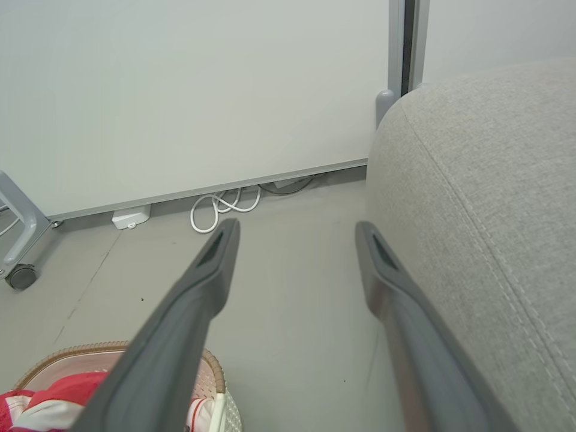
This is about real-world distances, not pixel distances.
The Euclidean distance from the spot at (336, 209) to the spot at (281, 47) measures 37.4 centimeters.
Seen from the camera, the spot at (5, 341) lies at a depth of 62.2 centimeters.
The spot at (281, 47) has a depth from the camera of 55.1 centimeters.
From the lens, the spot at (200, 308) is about 7.3 centimeters away.
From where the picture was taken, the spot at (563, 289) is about 13.3 centimeters away.
